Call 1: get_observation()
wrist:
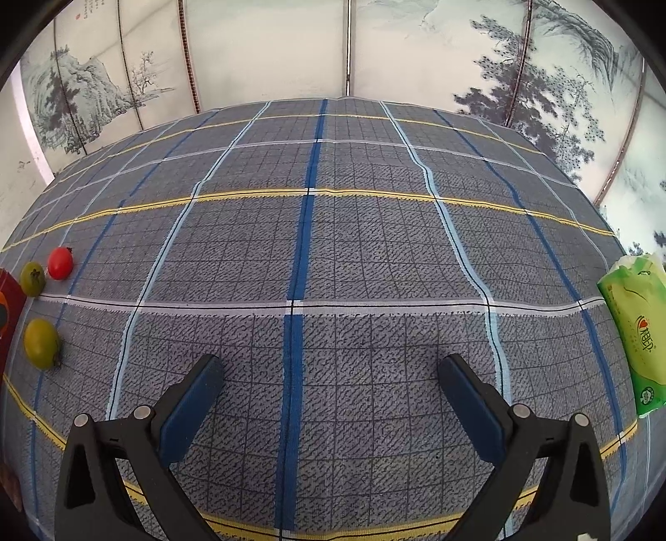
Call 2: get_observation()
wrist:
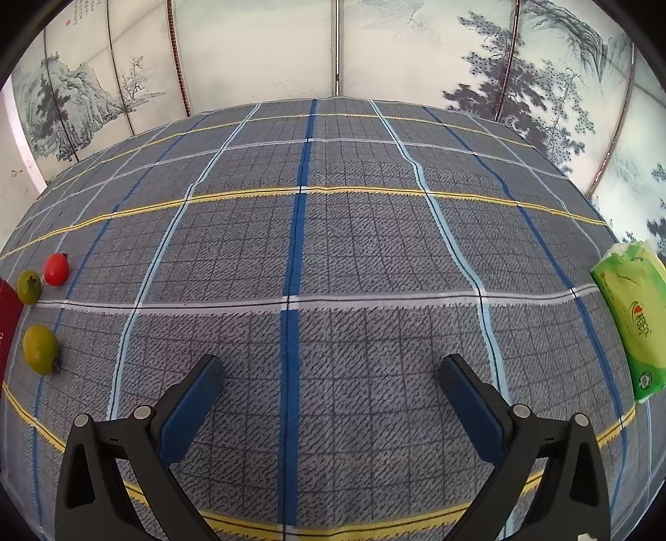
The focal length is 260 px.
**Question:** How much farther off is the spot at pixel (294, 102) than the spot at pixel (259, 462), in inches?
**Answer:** around 11.6 in

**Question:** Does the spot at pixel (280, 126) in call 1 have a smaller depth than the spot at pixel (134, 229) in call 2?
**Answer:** no

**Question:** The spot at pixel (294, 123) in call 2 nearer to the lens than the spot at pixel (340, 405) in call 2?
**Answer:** no

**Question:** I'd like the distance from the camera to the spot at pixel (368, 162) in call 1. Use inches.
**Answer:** around 8.8 in

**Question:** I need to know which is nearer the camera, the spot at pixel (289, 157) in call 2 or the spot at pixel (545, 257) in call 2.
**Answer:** the spot at pixel (545, 257) in call 2

